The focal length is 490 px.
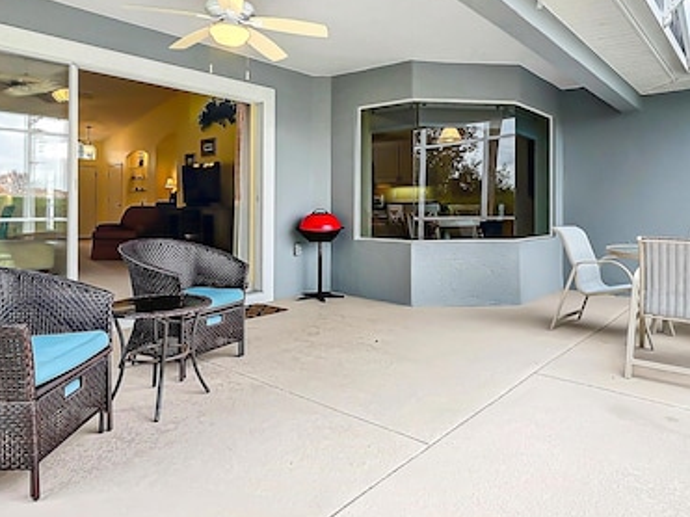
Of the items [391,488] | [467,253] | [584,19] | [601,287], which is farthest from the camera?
[467,253]

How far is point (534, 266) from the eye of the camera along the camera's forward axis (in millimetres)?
5643

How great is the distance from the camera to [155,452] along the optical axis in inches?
91.3

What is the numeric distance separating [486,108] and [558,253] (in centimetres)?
227

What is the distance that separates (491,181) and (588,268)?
151cm

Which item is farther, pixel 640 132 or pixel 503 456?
pixel 640 132

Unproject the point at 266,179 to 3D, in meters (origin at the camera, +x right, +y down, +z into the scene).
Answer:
(-0.83, -0.91, 5.49)

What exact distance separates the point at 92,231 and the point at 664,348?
10472 mm

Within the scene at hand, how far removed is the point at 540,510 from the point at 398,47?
4.23 meters

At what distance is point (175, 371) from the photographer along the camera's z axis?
345 centimetres

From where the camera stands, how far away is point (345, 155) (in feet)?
19.3

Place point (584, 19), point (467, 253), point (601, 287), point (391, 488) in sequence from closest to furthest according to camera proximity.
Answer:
1. point (391, 488)
2. point (584, 19)
3. point (601, 287)
4. point (467, 253)

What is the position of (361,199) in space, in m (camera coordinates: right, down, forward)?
(0.24, -0.73, 5.80)

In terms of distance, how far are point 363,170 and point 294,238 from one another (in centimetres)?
116

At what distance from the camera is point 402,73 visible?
5.23 meters

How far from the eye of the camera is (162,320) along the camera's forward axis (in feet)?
9.40

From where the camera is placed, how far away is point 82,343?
2.34 metres

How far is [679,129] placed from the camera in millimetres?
5260

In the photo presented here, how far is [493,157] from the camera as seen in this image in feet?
17.5

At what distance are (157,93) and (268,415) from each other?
7.32m

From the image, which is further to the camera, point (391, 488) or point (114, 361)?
point (114, 361)

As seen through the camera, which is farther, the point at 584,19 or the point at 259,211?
the point at 259,211

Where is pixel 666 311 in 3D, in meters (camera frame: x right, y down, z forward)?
(2.13, 0.34, 3.05)
